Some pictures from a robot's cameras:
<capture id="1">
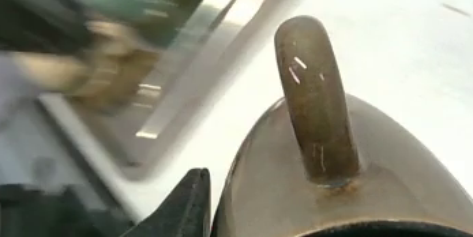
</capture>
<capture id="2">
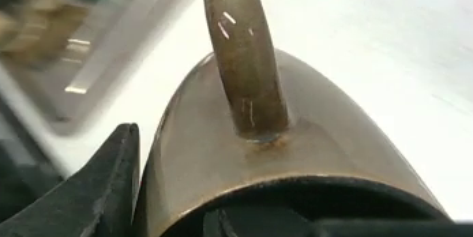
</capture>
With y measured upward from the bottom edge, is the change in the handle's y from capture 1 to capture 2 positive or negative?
Positive.
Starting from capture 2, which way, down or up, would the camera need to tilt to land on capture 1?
Up.
